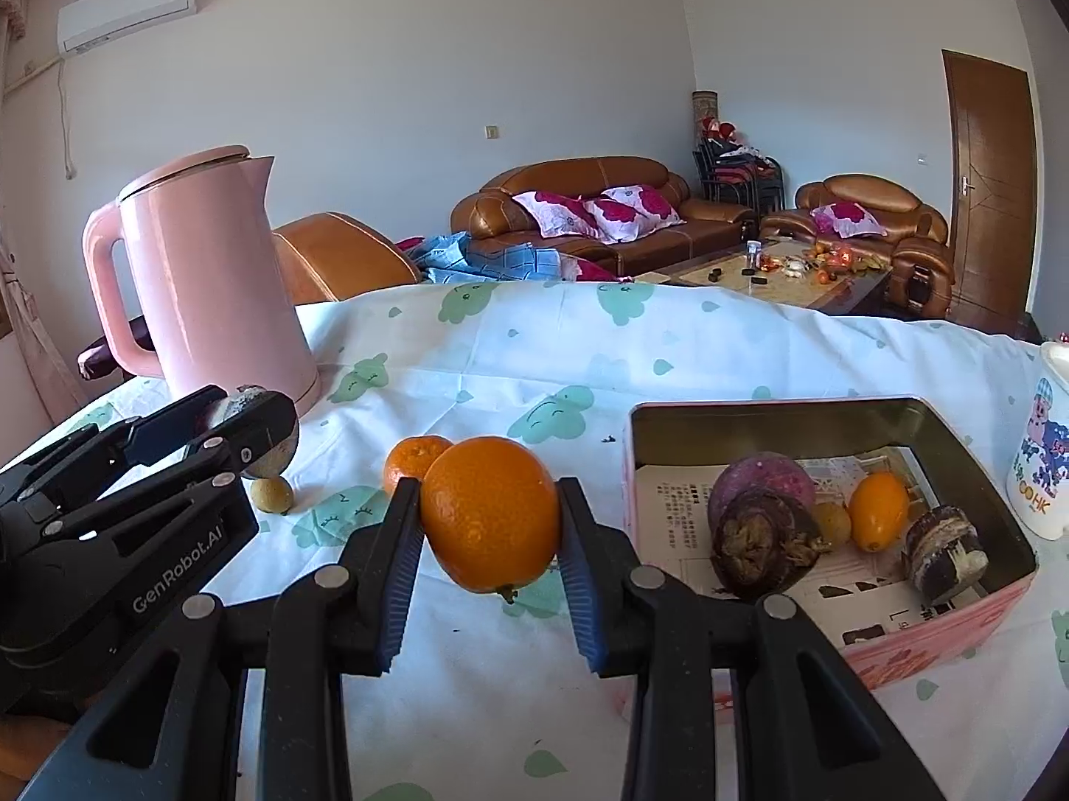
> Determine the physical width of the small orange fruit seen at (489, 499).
around 0.033 meters
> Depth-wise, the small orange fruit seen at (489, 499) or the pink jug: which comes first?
the small orange fruit
